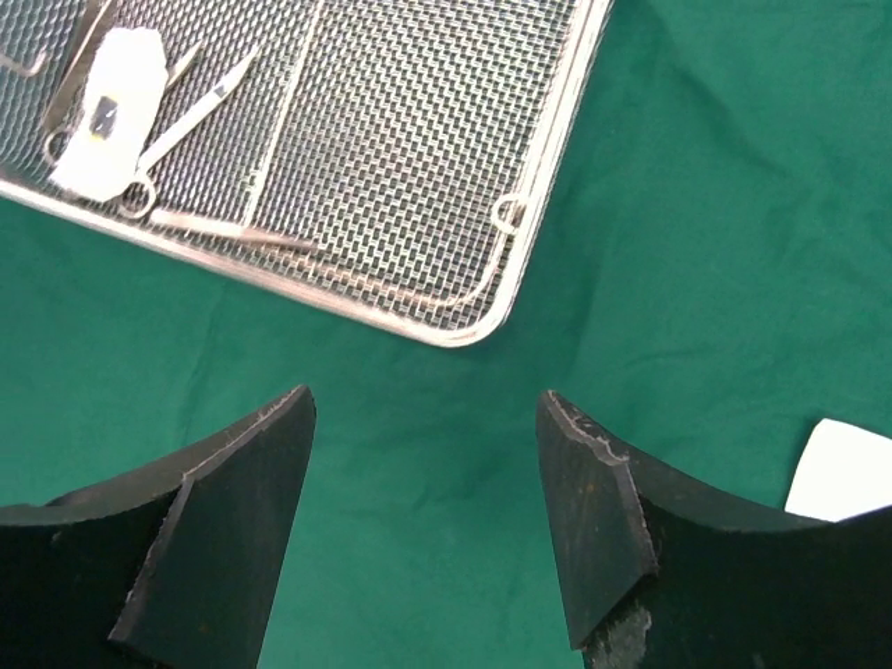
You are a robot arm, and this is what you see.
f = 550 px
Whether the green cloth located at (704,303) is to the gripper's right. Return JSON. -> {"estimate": true}
